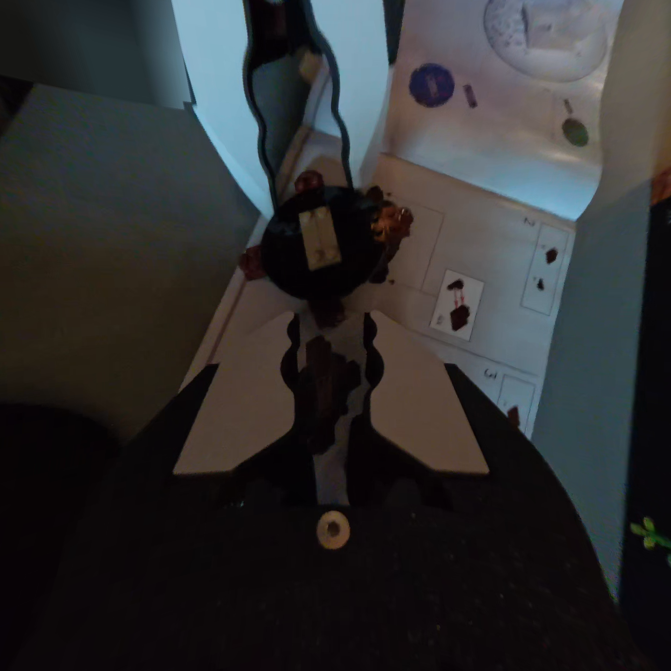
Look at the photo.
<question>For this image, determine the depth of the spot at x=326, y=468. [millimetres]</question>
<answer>Around 138 mm</answer>
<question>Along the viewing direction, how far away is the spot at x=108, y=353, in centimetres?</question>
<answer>Around 14.2 cm</answer>
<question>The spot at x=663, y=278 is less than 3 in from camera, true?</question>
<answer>No</answer>
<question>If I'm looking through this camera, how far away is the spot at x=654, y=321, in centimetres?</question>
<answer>Around 15.4 cm</answer>
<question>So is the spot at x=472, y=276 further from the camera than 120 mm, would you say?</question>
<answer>Yes</answer>
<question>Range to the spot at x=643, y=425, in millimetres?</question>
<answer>Around 145 mm</answer>
